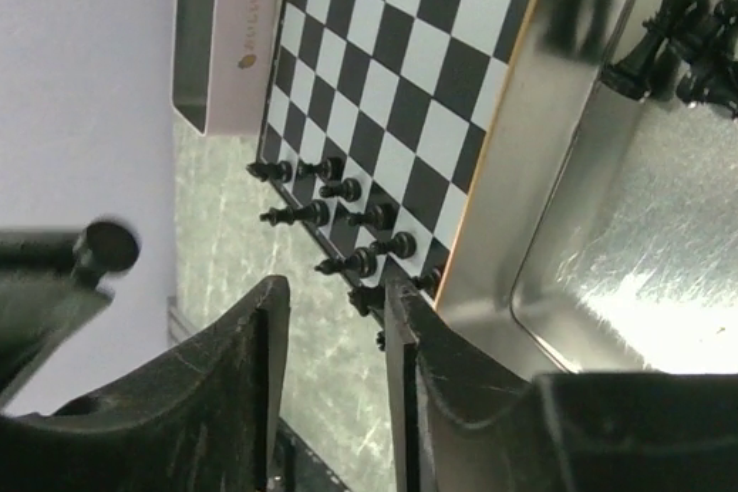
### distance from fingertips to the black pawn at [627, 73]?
roughly 5.7 inches

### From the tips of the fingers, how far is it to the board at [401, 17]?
roughly 8.9 inches

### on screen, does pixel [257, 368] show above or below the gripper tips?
below

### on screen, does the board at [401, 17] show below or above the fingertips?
above

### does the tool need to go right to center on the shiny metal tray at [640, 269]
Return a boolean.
true

